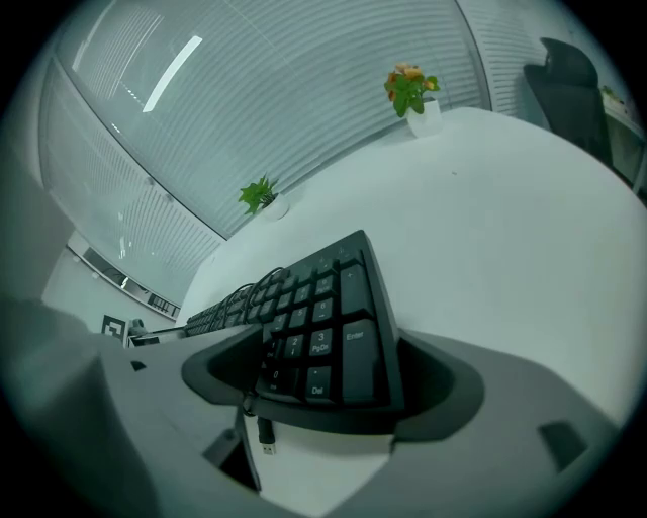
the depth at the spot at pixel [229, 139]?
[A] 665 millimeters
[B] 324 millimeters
B

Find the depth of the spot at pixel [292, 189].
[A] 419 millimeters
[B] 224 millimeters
A

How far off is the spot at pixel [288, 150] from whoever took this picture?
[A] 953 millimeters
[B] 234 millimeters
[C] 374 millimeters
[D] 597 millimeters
C

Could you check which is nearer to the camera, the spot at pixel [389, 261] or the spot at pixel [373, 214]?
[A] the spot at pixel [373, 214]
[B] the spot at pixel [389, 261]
B

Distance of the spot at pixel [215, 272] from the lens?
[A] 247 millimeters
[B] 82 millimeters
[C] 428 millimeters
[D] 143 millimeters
C

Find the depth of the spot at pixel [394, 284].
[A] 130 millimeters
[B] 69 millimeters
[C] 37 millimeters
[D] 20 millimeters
A

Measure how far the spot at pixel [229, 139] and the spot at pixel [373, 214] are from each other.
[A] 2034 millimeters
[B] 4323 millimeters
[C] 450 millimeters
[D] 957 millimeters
C

